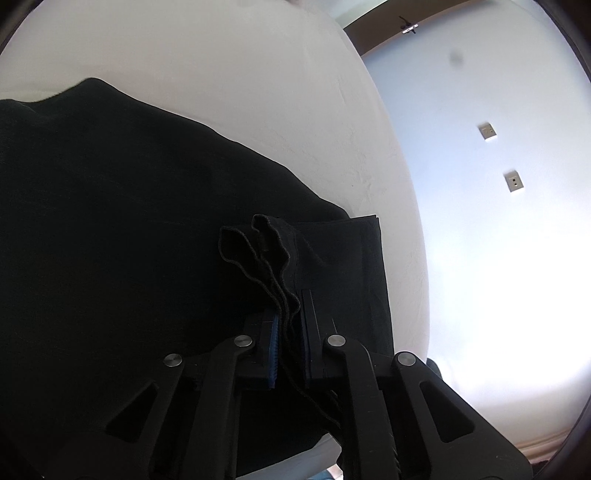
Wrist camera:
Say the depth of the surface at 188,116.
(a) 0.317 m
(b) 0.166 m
b

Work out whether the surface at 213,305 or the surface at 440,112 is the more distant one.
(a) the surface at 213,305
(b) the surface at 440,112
b

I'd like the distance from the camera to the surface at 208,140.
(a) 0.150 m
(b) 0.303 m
a

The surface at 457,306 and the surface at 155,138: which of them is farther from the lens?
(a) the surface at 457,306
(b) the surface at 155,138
a

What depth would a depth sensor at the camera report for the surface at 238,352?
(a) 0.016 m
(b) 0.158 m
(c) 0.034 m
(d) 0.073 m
d

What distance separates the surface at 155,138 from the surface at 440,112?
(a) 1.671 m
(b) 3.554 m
a

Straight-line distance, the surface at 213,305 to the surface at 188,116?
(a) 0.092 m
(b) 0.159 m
b

